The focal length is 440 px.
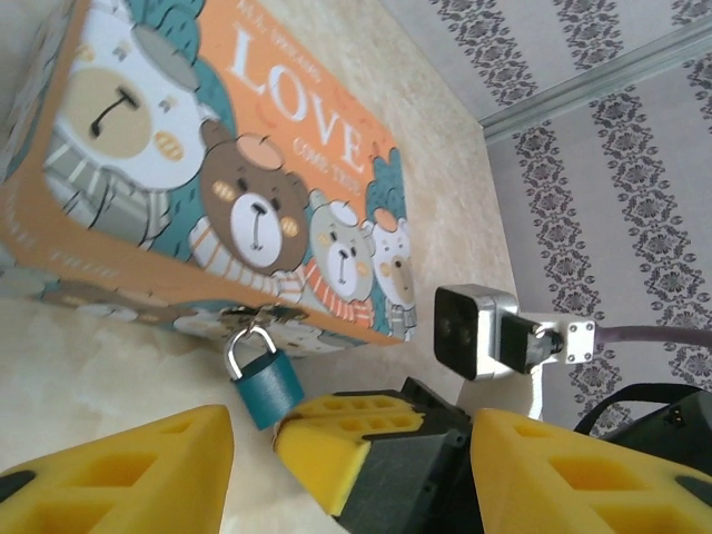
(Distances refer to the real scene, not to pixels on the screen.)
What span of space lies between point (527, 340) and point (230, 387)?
139 mm

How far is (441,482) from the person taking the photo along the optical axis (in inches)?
7.51

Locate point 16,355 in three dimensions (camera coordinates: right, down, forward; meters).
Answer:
(-0.112, 0.029, 0.146)

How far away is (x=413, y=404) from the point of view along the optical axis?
0.216 meters

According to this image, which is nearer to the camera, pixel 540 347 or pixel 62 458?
pixel 62 458

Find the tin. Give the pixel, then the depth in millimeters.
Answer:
[278,122], 175 millimeters

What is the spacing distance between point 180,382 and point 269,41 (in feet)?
0.497

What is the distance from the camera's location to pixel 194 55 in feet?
0.483

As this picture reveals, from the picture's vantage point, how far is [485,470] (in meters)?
0.085

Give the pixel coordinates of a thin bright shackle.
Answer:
[247,347]

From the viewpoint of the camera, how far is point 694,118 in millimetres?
654

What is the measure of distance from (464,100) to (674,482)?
31.77 inches

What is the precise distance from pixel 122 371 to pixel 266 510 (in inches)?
3.86

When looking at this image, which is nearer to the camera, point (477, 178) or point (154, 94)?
point (154, 94)

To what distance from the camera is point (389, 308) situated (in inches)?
8.23

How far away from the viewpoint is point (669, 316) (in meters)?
0.624

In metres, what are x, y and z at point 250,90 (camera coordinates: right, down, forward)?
(-0.037, -0.069, 0.166)

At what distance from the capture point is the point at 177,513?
0.217 ft

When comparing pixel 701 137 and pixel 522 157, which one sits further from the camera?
pixel 522 157
